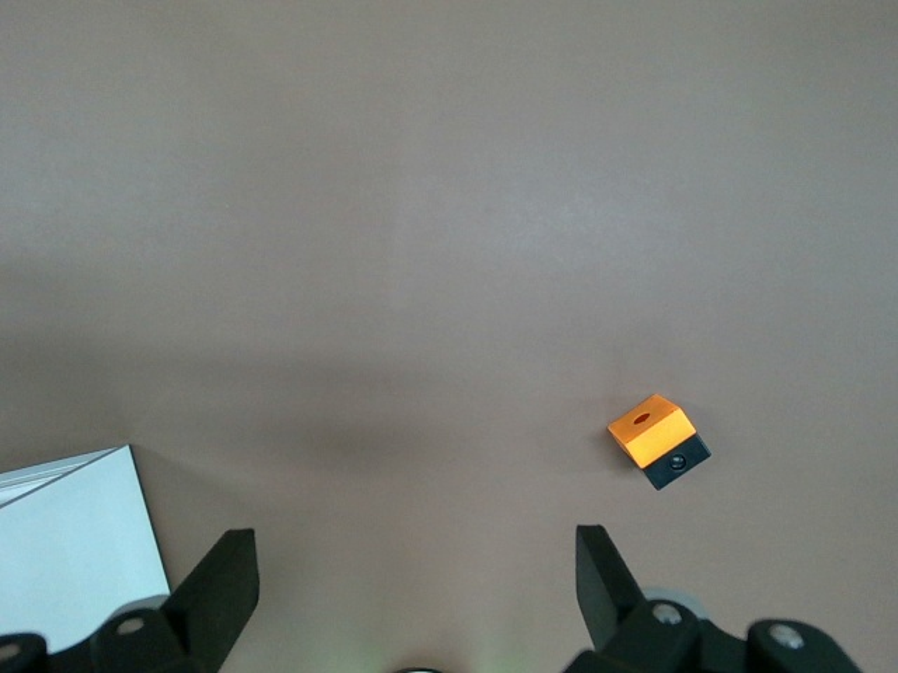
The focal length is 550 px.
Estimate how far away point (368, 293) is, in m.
0.64
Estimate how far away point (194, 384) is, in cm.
65.7
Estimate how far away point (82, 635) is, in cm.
52.6
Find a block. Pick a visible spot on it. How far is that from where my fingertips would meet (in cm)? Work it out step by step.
Where the fingertips would meet: pixel (416, 536), depth ≈ 16.4 cm
Block: pixel (655, 433), depth ≈ 58.1 cm
Ahead = object depth - fingertip depth = 58.1 - 16.4 = 41.7 cm
Right of the fingertips ≈ 22.9 cm
Down from the fingertips ≈ 4.3 cm
Straight-line distance = √(ahead² + right² + down²) = √(41.7² + 22.9² + 4.3²) = 47.8 cm
